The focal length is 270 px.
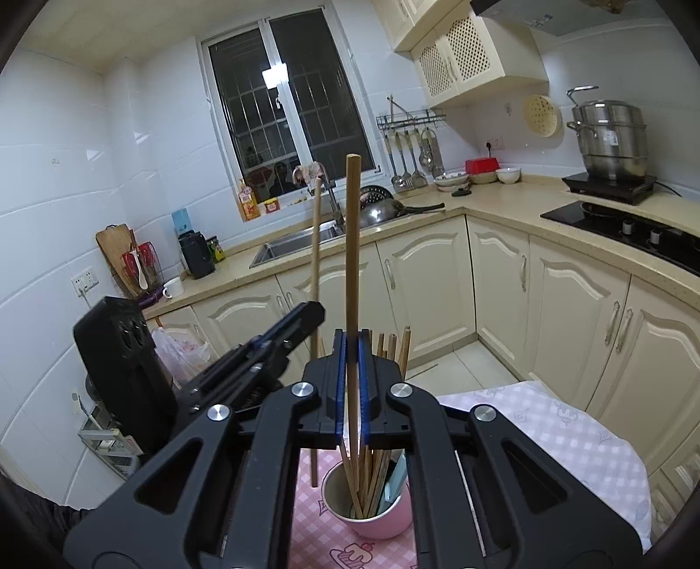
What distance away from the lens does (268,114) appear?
1423mm

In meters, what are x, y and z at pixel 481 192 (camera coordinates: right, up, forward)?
(0.680, 0.409, 1.276)

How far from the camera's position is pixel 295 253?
1121 mm

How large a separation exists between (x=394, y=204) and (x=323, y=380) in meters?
1.201

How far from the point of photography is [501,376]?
43.75 inches

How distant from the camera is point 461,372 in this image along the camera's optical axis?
125.0cm

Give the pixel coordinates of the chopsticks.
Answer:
(386, 346)

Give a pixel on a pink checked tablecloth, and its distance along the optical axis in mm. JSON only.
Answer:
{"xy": [547, 433], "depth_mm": 244}

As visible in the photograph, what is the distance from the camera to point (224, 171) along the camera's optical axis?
1.408m

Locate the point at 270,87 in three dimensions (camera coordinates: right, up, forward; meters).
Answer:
(-0.514, 1.143, 1.364)

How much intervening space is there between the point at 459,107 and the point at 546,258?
1.317 meters

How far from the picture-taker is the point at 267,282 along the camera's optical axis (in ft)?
3.527

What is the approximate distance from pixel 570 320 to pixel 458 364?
2.513ft

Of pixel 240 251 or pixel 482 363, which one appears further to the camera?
pixel 240 251

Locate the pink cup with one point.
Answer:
(386,519)

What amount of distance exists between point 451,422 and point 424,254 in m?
1.127

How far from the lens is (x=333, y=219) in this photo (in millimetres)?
1545

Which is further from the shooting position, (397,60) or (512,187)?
(397,60)

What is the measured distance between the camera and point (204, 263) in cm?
124.5
